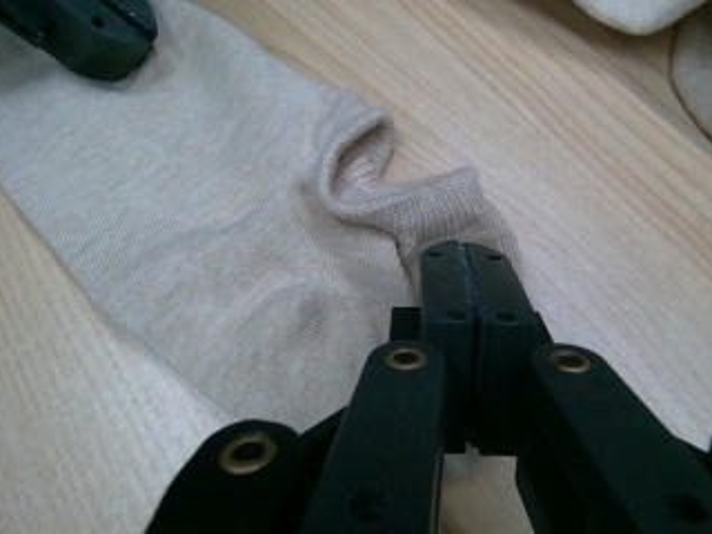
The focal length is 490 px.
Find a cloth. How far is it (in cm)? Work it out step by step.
Position in the image: (190, 174)
Opposite edges: (110, 318), (299, 73)
Apparent span = sqrt((299 - 110)**2 + (318 - 73)**2) = 309 px
True span ~ 8.0 cm
Distance = focal length * true span / apparent span = 490 * 8.0 / 309 = 12.7 cm
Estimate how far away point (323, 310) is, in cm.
10.1
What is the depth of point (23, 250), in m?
0.118
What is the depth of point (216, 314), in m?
0.101
